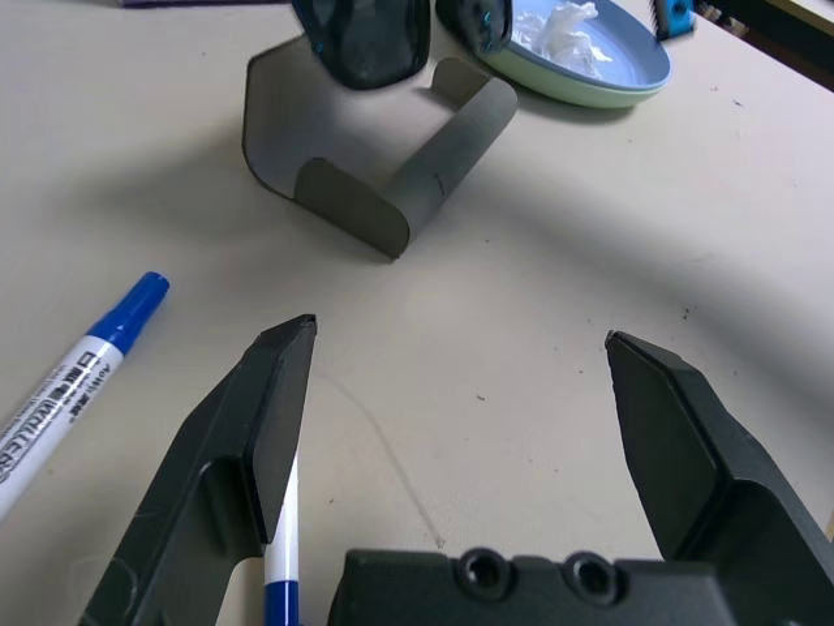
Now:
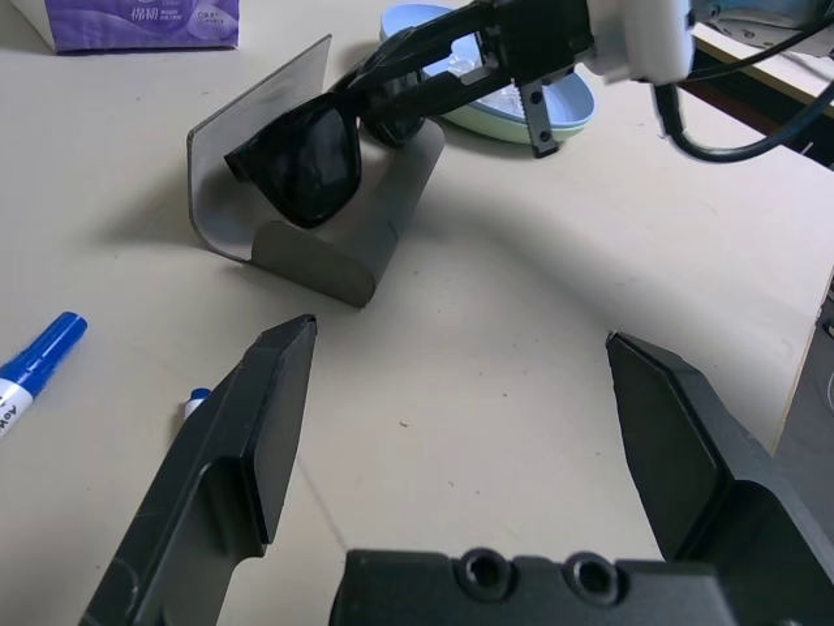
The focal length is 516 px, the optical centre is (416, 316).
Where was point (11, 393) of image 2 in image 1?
[103, 351]
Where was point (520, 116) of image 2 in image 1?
[593, 77]
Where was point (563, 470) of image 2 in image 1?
hidden
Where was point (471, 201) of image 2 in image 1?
[540, 168]
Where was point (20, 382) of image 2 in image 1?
[111, 340]
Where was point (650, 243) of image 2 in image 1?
[727, 217]
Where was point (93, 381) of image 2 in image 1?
[176, 342]
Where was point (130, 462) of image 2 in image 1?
hidden
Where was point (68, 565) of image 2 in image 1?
hidden
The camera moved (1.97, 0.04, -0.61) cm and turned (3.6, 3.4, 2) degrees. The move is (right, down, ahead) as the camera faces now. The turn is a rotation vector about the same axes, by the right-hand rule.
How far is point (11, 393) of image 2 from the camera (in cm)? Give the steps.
Same point in image 1: (103, 351)
Lens distortion: small
Without the rotation = (103, 351) rotated by (-3.6, -3.4, -2) degrees = (59, 398)
Disparity in x = 59 - 11 = 48 px
Pixels from centre = 59 - 416 = -357 px
Depth = (focal length * move right - pixels from centre * move ahead) / disparity = (516 * 1.97 - (-357) * (-0.61)) / 48 = (1016.52 - 217.77) / 48 = 798.75 / 48 = 16.6 cm
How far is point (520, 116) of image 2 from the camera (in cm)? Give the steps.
Same point in image 1: (593, 77)
Lens distortion: small
Without the rotation = (593, 77) rotated by (-3.6, -3.4, -2) degrees = (548, 114)
Disparity in x = 548 - 520 = 28 px
Pixels from centre = 548 - 416 = 132 px
Depth = (focal length * move right - pixels from centre * move ahead) / disparity = (516 * 1.97 - 132 * (-0.61)) / 28 = (1016.52 - (-80.52)) / 28 = 1097.04 / 28 = 39.2 cm
